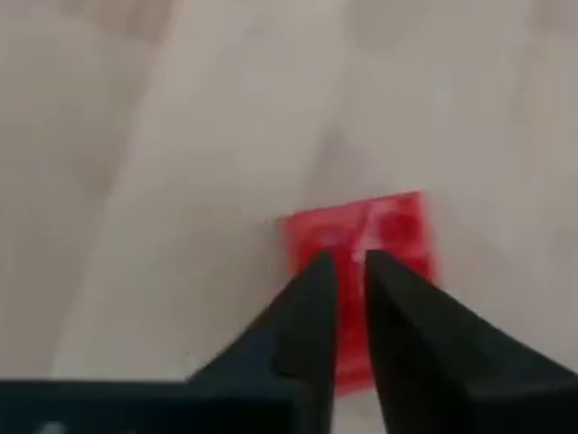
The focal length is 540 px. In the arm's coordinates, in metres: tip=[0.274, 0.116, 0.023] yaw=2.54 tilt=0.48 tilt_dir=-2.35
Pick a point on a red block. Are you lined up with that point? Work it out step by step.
Red block: at (383, 224)
Spot straight below the gripper: (331, 267)
Offset right in the image ~ 0.009 m
Offset up in the image ~ 0.010 m
Image right, in the arm's axes = (cos(yaw), sin(yaw)) = (cos(2.54), sin(2.54)) = (-0.824, 0.566)
Image up, in the arm's axes = (-sin(yaw), cos(yaw)) = (-0.566, -0.824)
Move = offset right * image right + offset up * image up = 0.009 * (-0.824, 0.566) + 0.010 * (-0.566, -0.824) = (-0.013, -0.003) m
Goal = tip + move = (0.274, 0.116) + (-0.013, -0.003) = (0.261, 0.113) m
Distance to move = sqrt((-0.013)**2 + (-0.003)**2) = 0.013 m
Lined up (within 0.02 m)? 0.013 < 0.02, so yes
